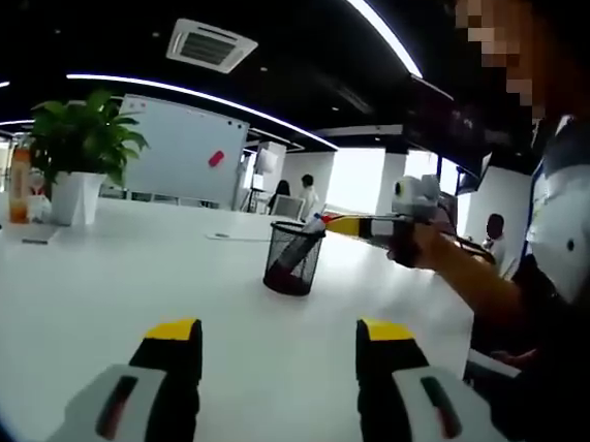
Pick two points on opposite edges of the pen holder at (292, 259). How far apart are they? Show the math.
True span ~ 7.4 cm
Edges: (269, 252), (316, 265)
Span in the image = sqrt((316 - 269)**2 + (265 - 252)**2) = 49 px
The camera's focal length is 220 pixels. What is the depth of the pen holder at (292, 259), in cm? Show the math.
Depth = focal length * true span / span in the image = 220 * 7.4 / 49 = 33.2 cm
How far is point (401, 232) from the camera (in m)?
0.287
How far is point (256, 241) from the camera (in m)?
0.634
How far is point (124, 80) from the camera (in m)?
2.435
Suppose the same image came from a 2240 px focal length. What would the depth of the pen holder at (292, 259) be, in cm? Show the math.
Depth = focal length * true span / span in the image = 2240 * 7.4 / 49 = 338.3 cm
